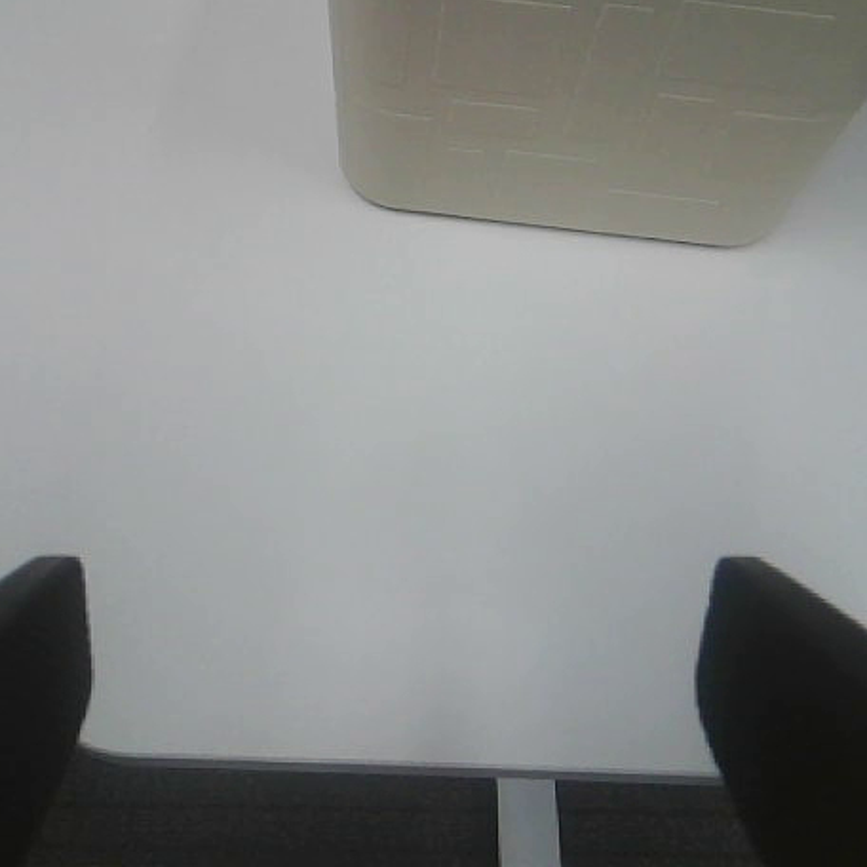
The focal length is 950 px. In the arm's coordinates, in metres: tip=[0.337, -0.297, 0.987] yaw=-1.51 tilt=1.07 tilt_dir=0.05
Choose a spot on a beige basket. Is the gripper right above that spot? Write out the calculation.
Beige basket: at (622, 88)
Where the gripper would land: below the picture
Error right in the picture: about 0.098 m
Error up in the picture: about 0.280 m
Picture right, in the arm's axes = (cos(yaw), sin(yaw)) = (cos(-1.51), sin(-1.51)) = (0.061, -0.998)
Picture up, in the arm's axes = (-sin(yaw), cos(yaw)) = (0.998, 0.061)
Move = error right * picture right + error up * picture up = 0.098 * (0.061, -0.998) + 0.280 * (0.998, 0.061) = (0.285, -0.081) m
New position = tip + move = (0.337, -0.297) + (0.285, -0.081) = (0.622, -0.378) m
Length of the move = sqrt(0.285^2 + (-0.081)^2) = 0.296 m
Lined up (within 0.02 m)? 0.296 >= 0.02, so no
